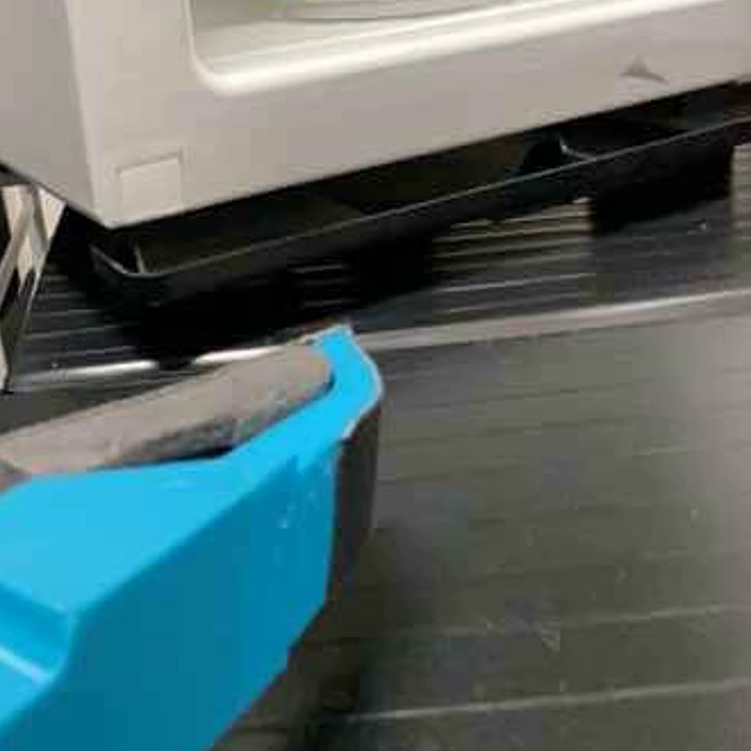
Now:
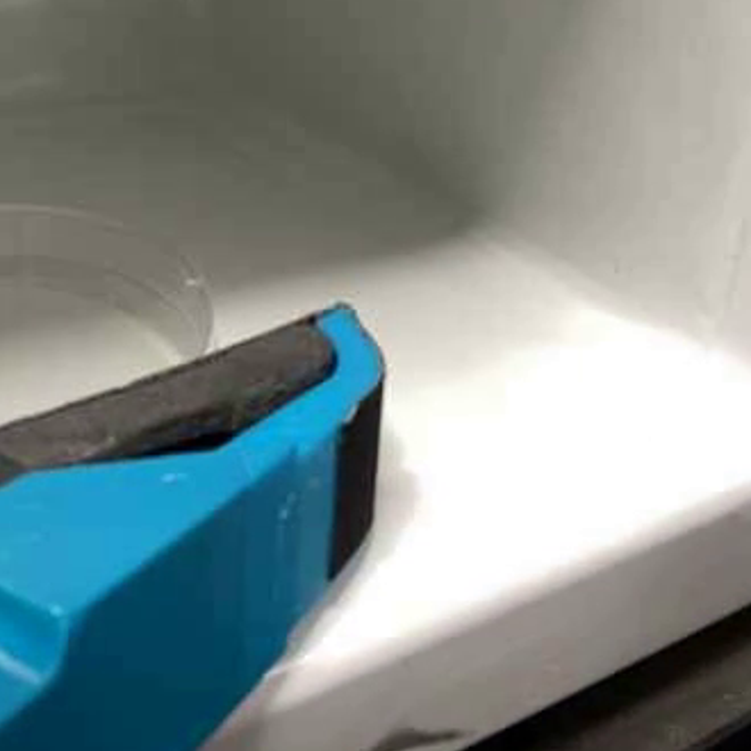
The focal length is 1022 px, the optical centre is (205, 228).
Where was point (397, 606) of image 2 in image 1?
[622, 3]
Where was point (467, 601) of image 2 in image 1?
[655, 0]
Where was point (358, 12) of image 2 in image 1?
out of view
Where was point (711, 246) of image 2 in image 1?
out of view
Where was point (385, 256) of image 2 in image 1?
out of view
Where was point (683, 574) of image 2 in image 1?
out of view
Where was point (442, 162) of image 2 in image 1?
out of view
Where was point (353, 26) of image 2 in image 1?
out of view
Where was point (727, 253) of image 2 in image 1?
out of view
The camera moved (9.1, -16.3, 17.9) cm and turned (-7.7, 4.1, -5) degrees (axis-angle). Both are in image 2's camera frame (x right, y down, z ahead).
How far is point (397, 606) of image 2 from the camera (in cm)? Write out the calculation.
Same point in image 1: (622, 3)
Lens distortion: small
With the camera's turn undone = (622, 3) rotated by (7.7, -4.1, 5) degrees = (576, -103)
Shift in y = -103 - 606 = -709 px
Pixels from centre = -103 - 228 = -331 px
Depth = (focal length * move down - pixels from centre * move ahead) / shift = (1022 * (-16.3) - (-331) * 17.9) / (-709) = (-16658.6 - (-5924.9)) / (-709) = -10733.7 / (-709) = 15.1 cm
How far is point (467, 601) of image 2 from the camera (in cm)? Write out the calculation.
Same point in image 1: (655, 0)
Lens distortion: small
With the camera's turn undone = (655, 0) rotated by (7.7, -4.1, 5) degrees = (609, -102)
Shift in y = -102 - 601 = -703 px
Pixels from centre = -102 - 228 = -330 px
Depth = (focal length * move down - pixels from centre * move ahead) / shift = (1022 * (-16.3) - (-330) * 17.9) / (-703) = (-16658.6 - (-5907)) / (-703) = -10751.6 / (-703) = 15.3 cm
